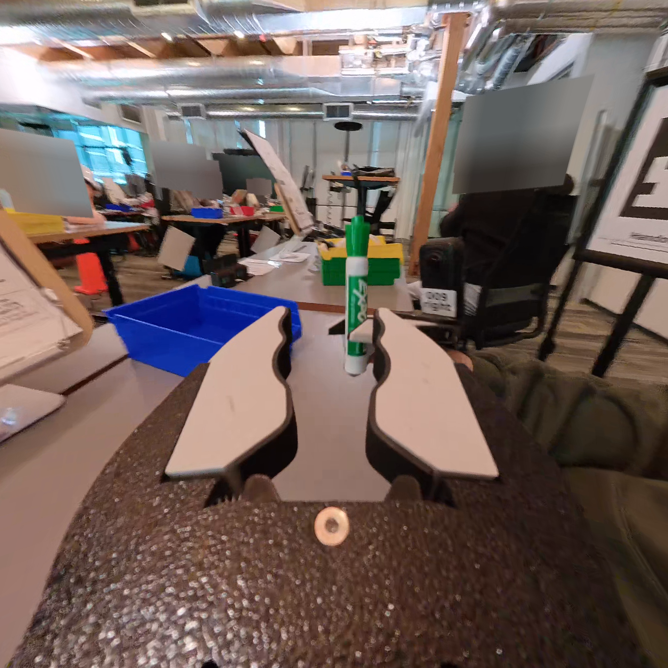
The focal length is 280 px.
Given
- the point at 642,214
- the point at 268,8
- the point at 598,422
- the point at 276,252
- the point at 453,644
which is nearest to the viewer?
the point at 453,644

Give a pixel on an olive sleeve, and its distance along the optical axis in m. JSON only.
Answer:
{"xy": [578, 415], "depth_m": 0.327}

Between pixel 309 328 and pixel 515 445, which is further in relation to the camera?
pixel 309 328

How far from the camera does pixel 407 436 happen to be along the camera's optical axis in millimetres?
69

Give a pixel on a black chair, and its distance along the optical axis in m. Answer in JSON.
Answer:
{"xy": [506, 275], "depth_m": 1.233}

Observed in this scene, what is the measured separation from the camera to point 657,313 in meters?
2.399

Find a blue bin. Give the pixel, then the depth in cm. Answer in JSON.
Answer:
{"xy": [195, 325], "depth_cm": 68.5}

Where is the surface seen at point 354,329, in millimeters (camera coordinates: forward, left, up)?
(209, -15, 4)

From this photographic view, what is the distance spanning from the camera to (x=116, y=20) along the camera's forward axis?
9.793 feet

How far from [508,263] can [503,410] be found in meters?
1.350

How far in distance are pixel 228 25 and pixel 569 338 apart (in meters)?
4.552

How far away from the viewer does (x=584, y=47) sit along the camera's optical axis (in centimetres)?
273.9

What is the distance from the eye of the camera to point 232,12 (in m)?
2.788

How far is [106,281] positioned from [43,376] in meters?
2.108

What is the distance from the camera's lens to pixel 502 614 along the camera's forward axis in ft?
0.131

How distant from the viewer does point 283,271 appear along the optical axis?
1179 millimetres

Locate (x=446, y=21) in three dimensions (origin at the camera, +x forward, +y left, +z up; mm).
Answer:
(2984, -1202, 3328)

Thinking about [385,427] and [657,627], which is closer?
[385,427]

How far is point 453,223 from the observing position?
1.363 m

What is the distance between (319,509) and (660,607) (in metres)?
0.316

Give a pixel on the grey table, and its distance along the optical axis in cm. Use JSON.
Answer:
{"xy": [54, 470], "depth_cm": 32.9}
